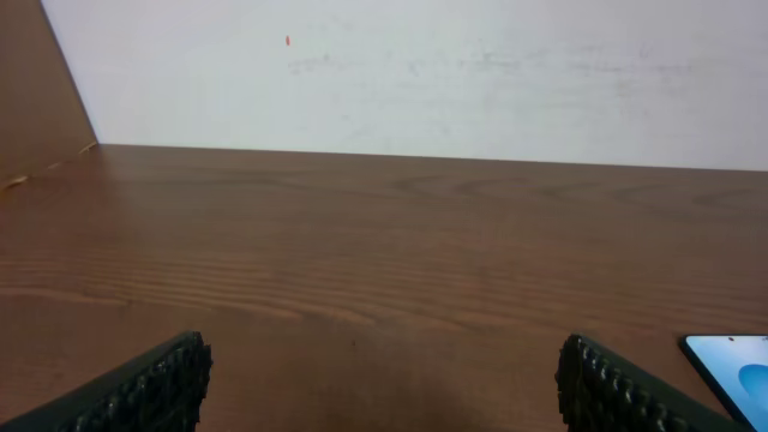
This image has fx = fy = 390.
fingertip move to the phone: 250 mm right, then 144 mm down, then 139 mm forward
